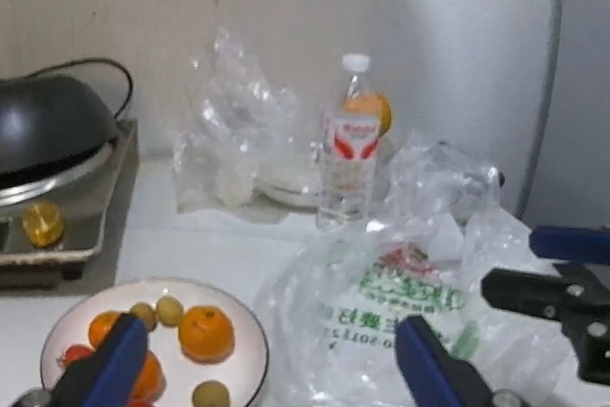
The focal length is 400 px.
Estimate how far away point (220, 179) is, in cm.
52.7
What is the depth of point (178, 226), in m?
0.512
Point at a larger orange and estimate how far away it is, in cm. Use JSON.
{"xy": [204, 330], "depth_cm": 28.6}
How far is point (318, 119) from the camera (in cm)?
51.1
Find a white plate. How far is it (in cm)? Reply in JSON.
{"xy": [244, 371], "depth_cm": 28.6}
